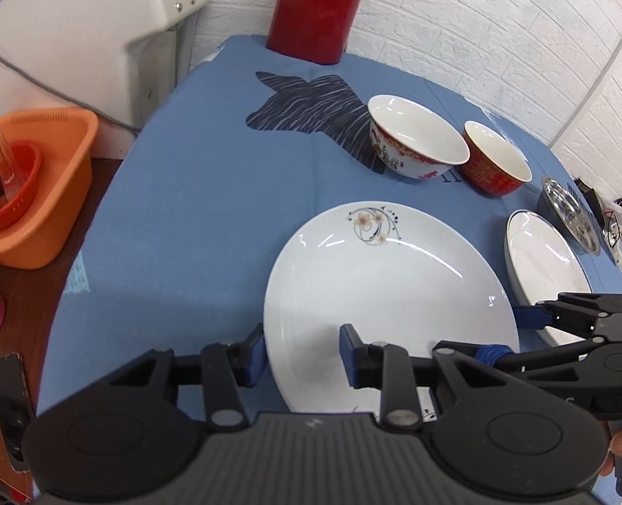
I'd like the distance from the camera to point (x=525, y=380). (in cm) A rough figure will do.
10 cm.

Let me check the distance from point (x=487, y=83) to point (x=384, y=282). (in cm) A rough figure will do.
66 cm.

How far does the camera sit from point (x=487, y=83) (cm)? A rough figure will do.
54 cm.

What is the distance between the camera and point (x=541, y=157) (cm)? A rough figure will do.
54 cm.

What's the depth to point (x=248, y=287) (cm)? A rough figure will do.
19 cm.

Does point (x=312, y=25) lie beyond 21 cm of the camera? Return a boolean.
True

